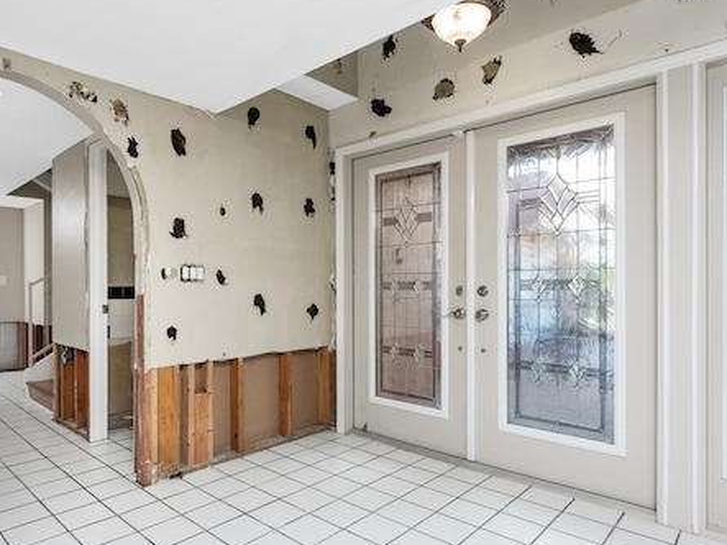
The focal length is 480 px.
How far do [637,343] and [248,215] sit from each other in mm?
2581

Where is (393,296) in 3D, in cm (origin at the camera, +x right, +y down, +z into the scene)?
(21, 19, 379)

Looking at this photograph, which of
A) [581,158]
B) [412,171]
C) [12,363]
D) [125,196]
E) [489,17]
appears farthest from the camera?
[12,363]

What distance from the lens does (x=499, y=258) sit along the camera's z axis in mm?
3207

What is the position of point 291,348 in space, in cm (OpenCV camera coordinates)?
(-59, 62, 381)

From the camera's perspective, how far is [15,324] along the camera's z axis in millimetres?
6962

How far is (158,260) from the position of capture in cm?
293

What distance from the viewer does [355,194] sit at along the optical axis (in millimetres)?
4024

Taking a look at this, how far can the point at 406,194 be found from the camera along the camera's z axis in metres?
3.71

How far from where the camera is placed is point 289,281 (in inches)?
150

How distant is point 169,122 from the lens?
10.0ft

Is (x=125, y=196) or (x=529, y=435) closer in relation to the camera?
(x=529, y=435)

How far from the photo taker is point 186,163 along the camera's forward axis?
3137mm

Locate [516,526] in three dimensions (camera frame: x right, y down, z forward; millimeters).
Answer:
(765, 1295, 2507)

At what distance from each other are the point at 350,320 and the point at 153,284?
66.6 inches

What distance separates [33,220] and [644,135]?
7652 millimetres

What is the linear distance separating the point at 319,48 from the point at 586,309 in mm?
2090

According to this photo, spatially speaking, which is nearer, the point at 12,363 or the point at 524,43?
the point at 524,43

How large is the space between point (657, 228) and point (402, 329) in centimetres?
174

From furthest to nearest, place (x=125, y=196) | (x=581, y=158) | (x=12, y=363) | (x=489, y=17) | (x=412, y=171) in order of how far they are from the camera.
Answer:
1. (x=12, y=363)
2. (x=125, y=196)
3. (x=412, y=171)
4. (x=581, y=158)
5. (x=489, y=17)

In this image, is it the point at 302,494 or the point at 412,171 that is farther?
the point at 412,171

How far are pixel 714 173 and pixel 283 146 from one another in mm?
2692

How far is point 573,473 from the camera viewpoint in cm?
291
